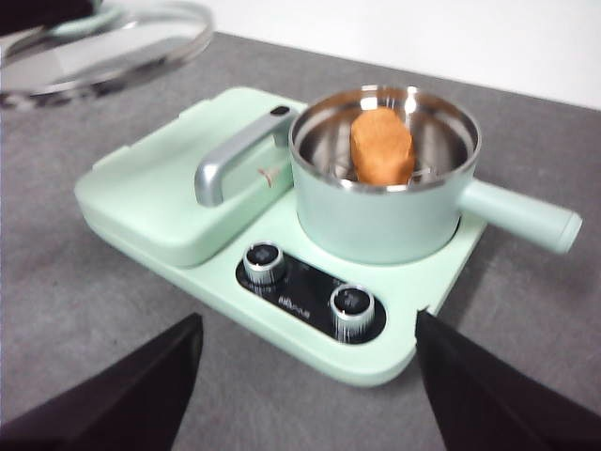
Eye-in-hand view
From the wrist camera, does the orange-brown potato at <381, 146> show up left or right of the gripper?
Right!

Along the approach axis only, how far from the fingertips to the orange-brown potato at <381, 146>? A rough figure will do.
Around 24 cm forward.

